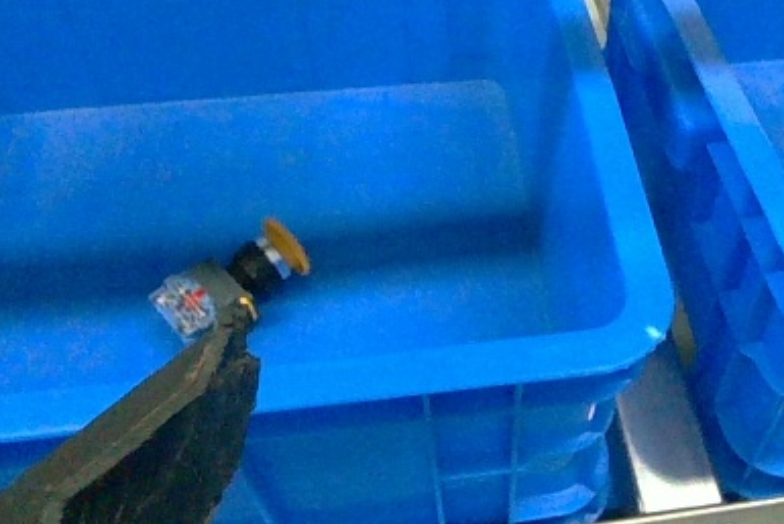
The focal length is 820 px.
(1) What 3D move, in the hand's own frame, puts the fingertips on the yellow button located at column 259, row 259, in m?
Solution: 0.149 m to the left, then 0.189 m down, then 0.274 m forward.
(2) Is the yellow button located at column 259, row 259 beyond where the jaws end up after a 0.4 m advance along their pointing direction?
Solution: No.
